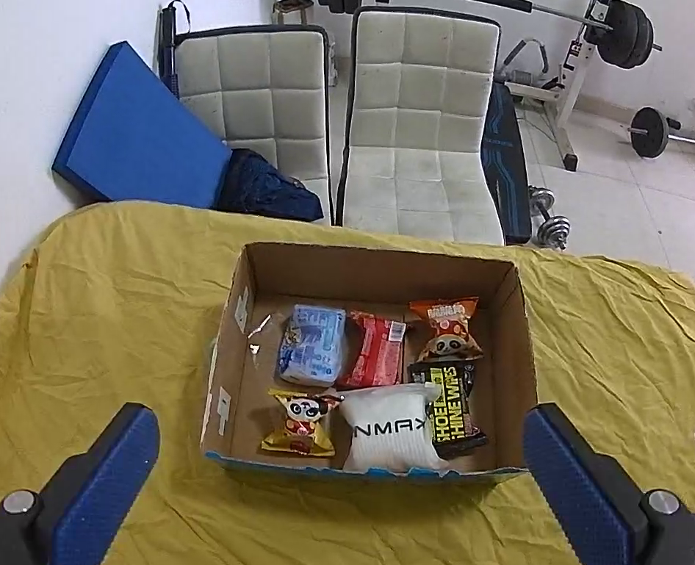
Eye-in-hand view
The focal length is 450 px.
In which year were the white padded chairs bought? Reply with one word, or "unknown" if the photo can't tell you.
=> Unknown
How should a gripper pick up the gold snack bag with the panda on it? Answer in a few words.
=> Gently, without crushing it
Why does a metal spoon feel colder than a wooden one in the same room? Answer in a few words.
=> Metal conducts heat away faster
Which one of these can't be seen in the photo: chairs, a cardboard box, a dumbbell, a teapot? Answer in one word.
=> Teapot
Estimate the depth separation of the red wrapped pack near (x=369, y=355) relative to the small gold-and-red snack bag near (x=298, y=421). Measure in inches.
=> 3 in
